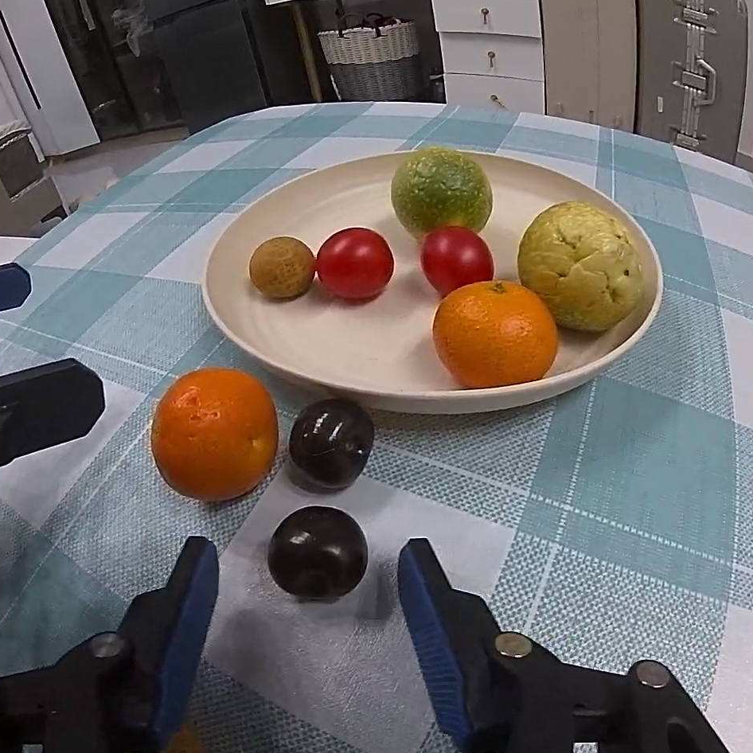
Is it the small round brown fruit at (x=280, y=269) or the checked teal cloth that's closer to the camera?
Between the checked teal cloth and the small round brown fruit at (x=280, y=269), the nearer to the camera turns out to be the checked teal cloth.
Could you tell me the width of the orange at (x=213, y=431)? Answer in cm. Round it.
The width across the orange at (x=213, y=431) works out to 4cm.
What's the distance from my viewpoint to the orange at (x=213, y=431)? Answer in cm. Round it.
Measured from the camera, the orange at (x=213, y=431) is 13cm away.
